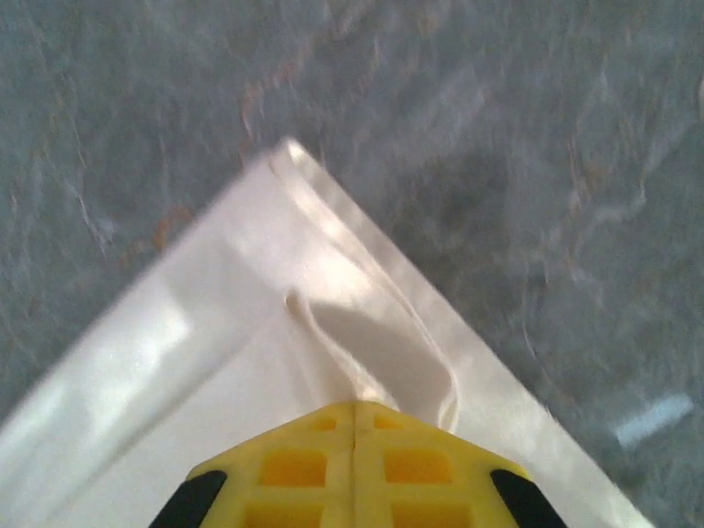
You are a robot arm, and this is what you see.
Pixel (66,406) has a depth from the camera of 0.132 m.
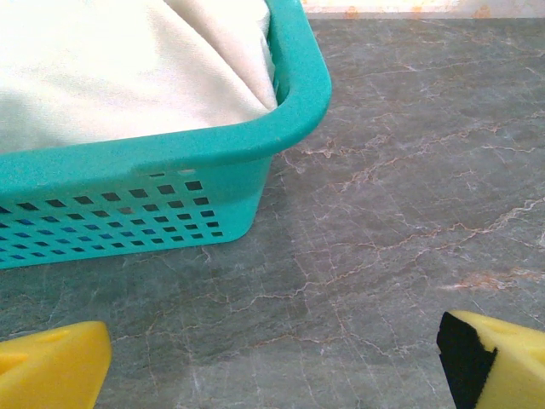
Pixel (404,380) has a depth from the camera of 0.148 m.
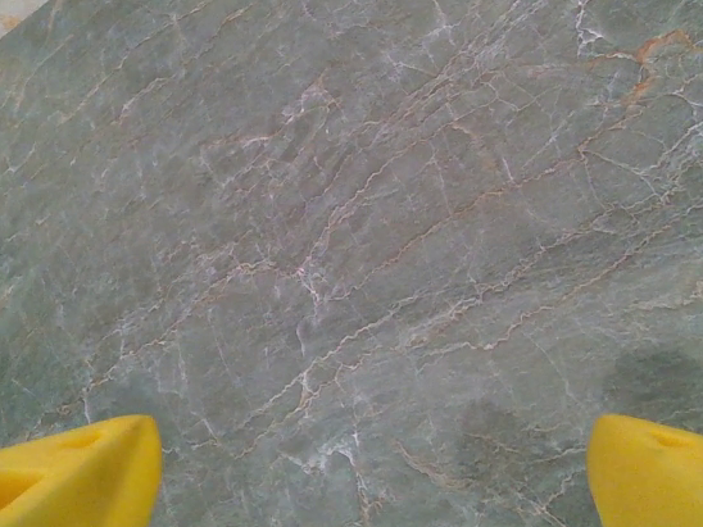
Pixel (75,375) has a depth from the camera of 0.277 m.
